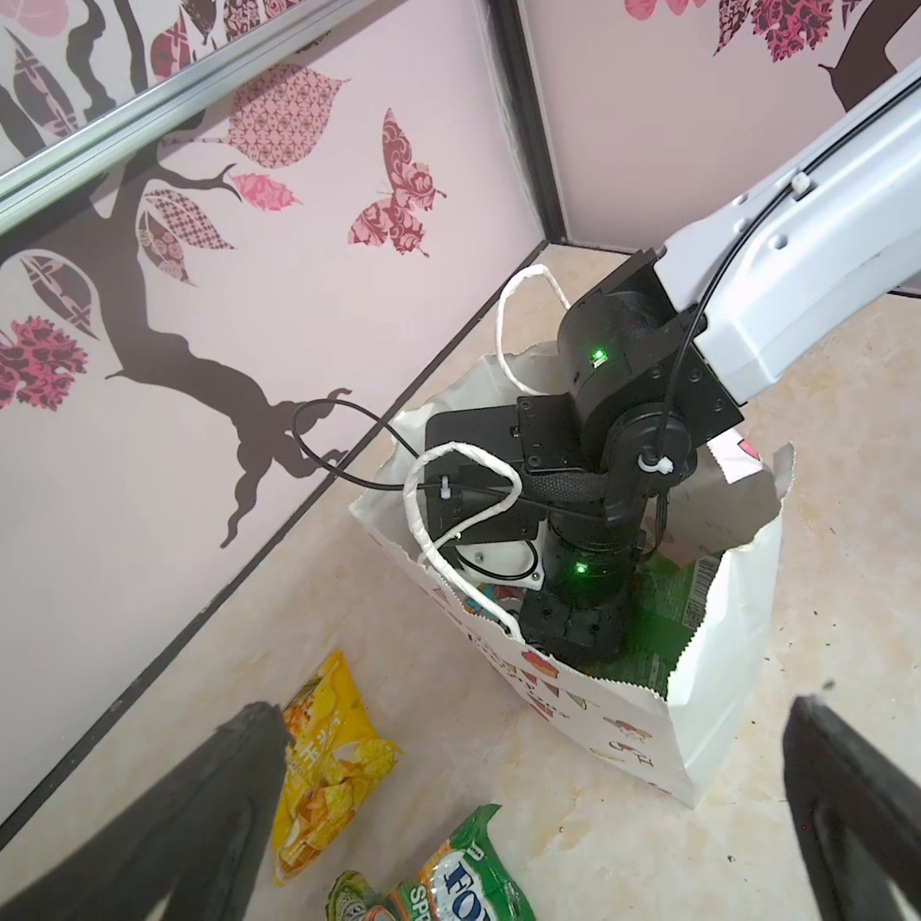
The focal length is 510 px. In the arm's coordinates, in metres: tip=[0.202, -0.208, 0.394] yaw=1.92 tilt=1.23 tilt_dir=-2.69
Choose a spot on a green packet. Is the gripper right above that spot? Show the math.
Green packet: at (465, 887)
Going straight down, the gripper lands at: (680, 891)
Offset right in the picture ~ -0.144 m
Offset up in the picture ~ 0.003 m
Picture right, in the arm's axes = (cos(yaw), sin(yaw)) = (cos(1.92), sin(1.92)) = (-0.342, 0.940)
Picture up, in the arm's axes = (-sin(yaw), cos(yaw)) = (-0.940, -0.342)
Move = offset right * picture right + offset up * picture up = -0.144 * (-0.342, 0.940) + 0.003 * (-0.940, -0.342) = (0.046, -0.136) m
New position = tip + move = (0.202, -0.208) + (0.046, -0.136) = (0.248, -0.344) m
Distance to move = sqrt(0.046**2 + (-0.136)**2) = 0.144 m
Lined up (within 0.02 m)? 0.144 >= 0.02, so no
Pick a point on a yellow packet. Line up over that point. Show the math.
Yellow packet: at (342, 759)
Going straight down, the gripper lands at: (680, 891)
Offset right in the picture ~ -0.265 m
Offset up in the picture ~ 0.089 m
Picture right, in the arm's axes = (cos(yaw), sin(yaw)) = (cos(1.92), sin(1.92)) = (-0.342, 0.940)
Picture up, in the arm's axes = (-sin(yaw), cos(yaw)) = (-0.940, -0.342)
Move = offset right * picture right + offset up * picture up = -0.265 * (-0.342, 0.940) + 0.089 * (-0.940, -0.342) = (0.007, -0.280) m
New position = tip + move = (0.202, -0.208) + (0.007, -0.280) = (0.209, -0.488) m
Distance to move = sqrt(0.007**2 + (-0.280)**2) = 0.280 m
Already lined up (within 0.02 m)? 0.280 >= 0.02, so no
